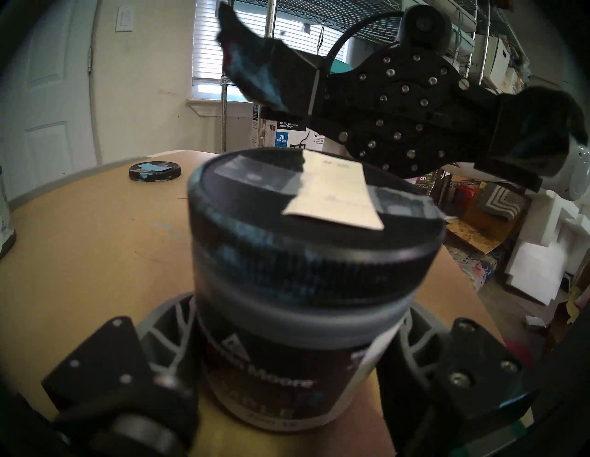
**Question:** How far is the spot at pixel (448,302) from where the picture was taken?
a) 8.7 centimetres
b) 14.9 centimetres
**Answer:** b)

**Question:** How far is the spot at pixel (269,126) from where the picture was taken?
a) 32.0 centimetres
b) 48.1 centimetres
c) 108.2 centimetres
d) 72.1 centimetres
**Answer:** d)

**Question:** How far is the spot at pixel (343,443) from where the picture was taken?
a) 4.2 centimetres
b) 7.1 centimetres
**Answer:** b)

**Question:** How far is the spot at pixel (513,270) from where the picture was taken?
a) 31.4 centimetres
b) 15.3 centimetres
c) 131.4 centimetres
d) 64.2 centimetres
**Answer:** c)

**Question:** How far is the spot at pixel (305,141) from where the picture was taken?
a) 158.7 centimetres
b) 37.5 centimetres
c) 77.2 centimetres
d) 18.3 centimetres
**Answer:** c)

